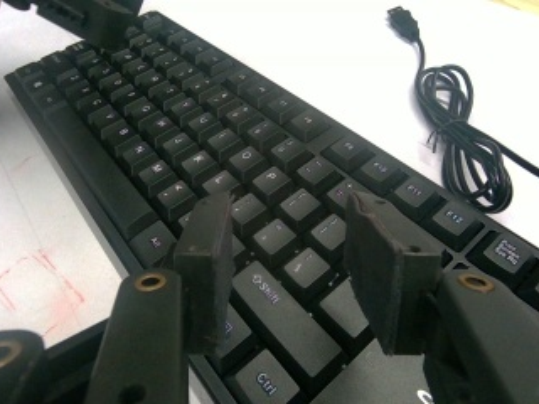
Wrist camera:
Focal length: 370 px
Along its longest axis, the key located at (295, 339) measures five centimetres.
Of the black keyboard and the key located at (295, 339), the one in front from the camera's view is the key.
